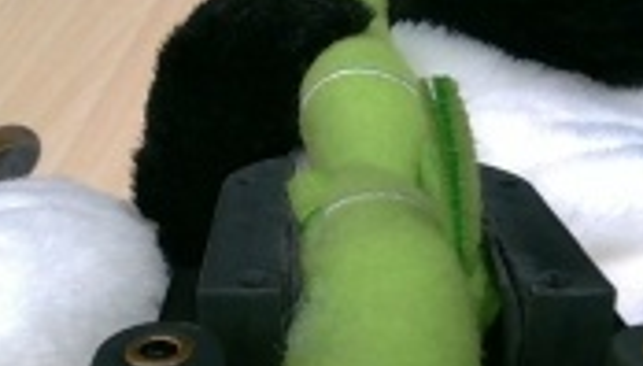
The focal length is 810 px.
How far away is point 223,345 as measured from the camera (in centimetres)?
7.5

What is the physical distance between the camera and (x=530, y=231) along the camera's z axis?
0.088 m

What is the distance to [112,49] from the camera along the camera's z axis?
46.6 cm

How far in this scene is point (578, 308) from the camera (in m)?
0.076

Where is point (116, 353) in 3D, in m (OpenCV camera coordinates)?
(-0.018, 0.015, 0.071)

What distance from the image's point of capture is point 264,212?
0.298 ft

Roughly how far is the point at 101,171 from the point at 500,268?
35.4 centimetres

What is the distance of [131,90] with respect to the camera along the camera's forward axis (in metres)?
0.444

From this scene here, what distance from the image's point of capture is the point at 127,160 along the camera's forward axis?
0.413m

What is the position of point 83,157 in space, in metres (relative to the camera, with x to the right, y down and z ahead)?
(-0.126, -0.014, 0.420)

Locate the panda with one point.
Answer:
(630, 190)

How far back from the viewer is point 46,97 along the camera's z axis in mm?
451
